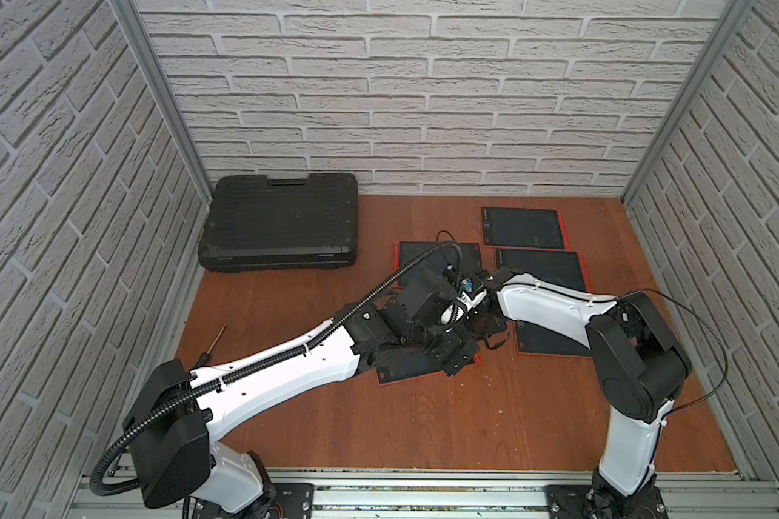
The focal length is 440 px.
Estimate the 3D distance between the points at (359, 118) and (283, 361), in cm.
74.6
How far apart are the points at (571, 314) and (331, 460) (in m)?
0.524
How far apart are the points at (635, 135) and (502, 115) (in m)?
0.350
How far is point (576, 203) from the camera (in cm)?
123.6
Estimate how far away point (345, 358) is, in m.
0.510
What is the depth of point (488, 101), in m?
1.047
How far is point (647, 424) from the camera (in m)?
0.523
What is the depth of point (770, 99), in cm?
79.5
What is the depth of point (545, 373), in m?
0.916
